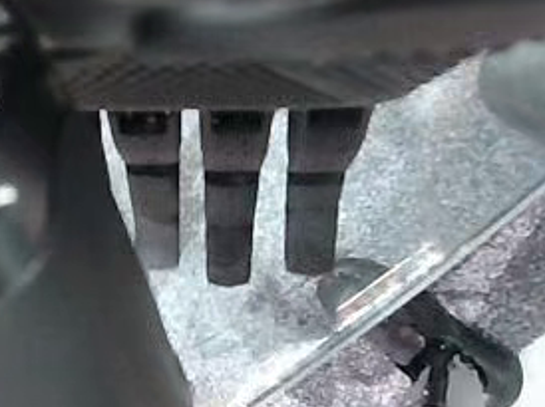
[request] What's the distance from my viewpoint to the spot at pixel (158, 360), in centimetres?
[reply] 7.1
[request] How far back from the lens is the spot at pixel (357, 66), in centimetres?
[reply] 6.8
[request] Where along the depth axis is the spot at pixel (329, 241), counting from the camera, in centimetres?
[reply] 15.3
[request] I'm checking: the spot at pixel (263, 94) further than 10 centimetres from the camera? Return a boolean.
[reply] false
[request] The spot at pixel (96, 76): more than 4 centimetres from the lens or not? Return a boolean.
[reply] true
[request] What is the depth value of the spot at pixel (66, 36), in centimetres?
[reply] 5.9
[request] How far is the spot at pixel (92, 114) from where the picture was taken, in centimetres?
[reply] 6.8
